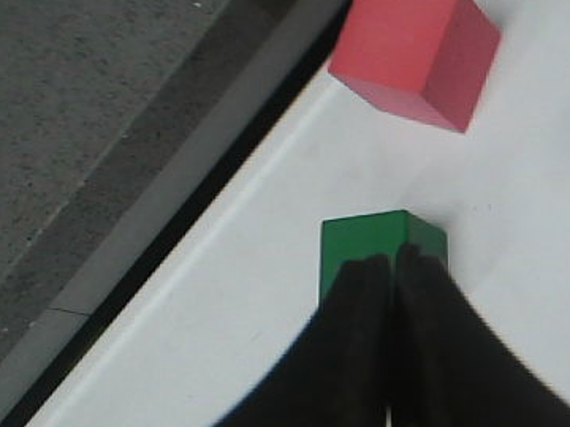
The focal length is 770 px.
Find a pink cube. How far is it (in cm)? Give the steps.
Pixel: (414, 51)
Edges: (346, 21), (487, 72)
Size in pixels = sqrt((487 - 346)^2 + (72 - 21)^2) = 150 px
Physical size: about 8.1 cm
Depth = focal length * physical size / size in pixels = 770 * 8.1 / 150 = 41.6 cm
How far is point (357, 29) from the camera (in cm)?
40.4
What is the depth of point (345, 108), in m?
0.47
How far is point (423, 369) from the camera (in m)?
0.09
